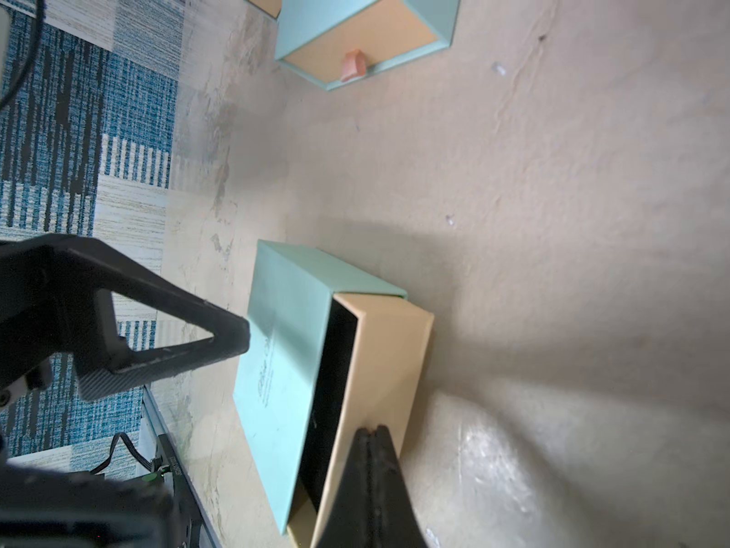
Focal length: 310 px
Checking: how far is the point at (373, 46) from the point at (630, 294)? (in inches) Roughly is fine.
Somewhere around 5 inches.
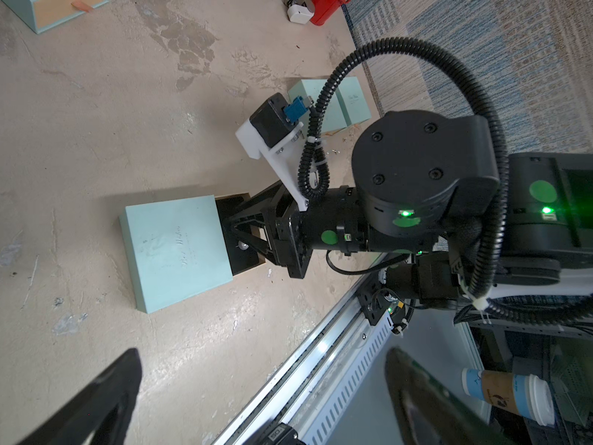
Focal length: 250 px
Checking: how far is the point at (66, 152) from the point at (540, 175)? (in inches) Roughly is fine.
Somewhere around 15 inches.
